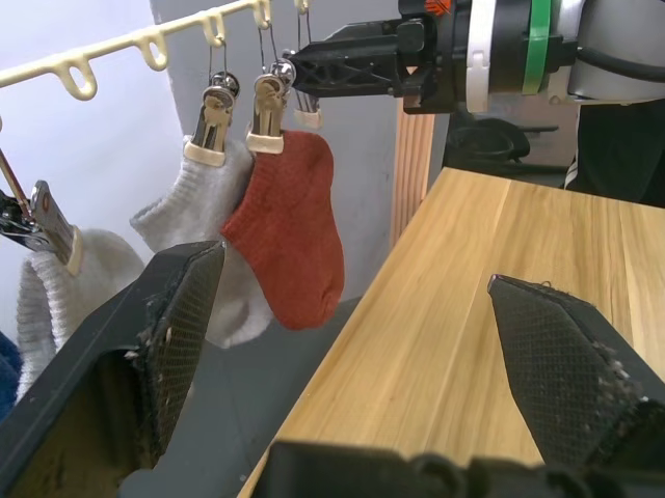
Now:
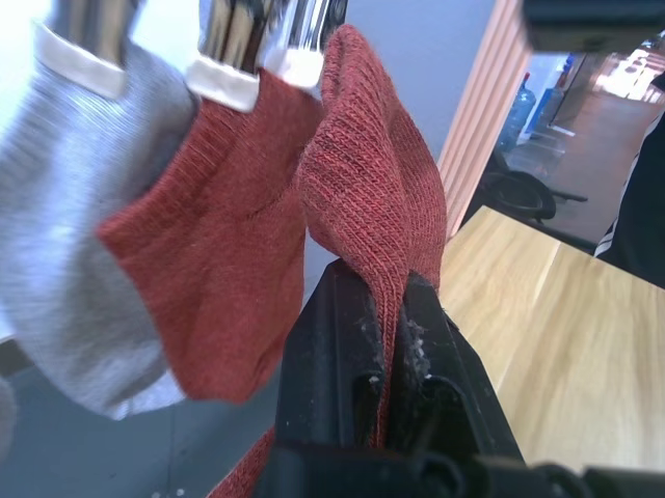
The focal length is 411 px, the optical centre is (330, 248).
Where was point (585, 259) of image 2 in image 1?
[532, 189]
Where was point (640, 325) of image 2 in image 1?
[577, 227]
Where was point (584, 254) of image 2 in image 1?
[531, 185]
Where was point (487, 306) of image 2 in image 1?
[458, 243]
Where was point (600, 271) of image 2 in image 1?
[544, 195]
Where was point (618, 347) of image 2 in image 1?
[561, 247]
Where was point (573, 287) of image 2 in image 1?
[523, 213]
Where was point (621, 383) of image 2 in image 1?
[564, 272]
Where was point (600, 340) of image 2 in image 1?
[547, 247]
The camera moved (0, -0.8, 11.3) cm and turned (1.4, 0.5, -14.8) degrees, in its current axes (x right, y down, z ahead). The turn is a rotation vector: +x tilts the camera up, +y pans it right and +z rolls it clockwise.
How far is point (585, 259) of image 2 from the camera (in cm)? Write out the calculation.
In image 1: (532, 189)
Lens distortion: small
With the camera's turn undone = (532, 189) rotated by (-1.4, -0.5, 14.8) degrees = (534, 252)
Parallax in x = 534 - 585 = -51 px
Pixels from centre = 534 - 330 = 204 px
Depth = (focal length * move right - pixels from centre * move ahead) / parallax = (411 * 0 - 204 * 11.3) / (-51) = (0 - 2305.2) / (-51) = -2305.2 / (-51) = 45.2 cm
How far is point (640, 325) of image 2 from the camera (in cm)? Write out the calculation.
In image 1: (577, 227)
Lens distortion: too large to triangulate
Depth by eye ~ 37.1 cm
